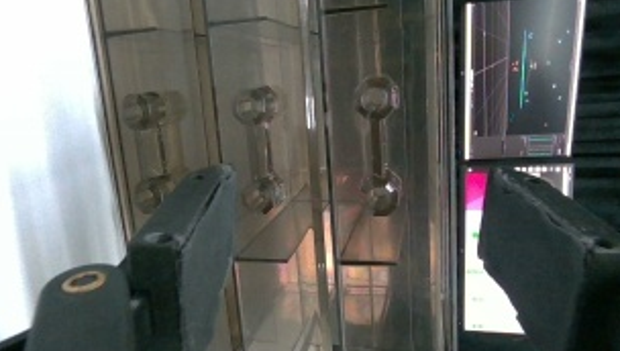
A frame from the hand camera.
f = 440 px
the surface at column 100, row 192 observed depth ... 14cm
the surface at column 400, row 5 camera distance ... 11cm
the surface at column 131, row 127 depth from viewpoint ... 13cm
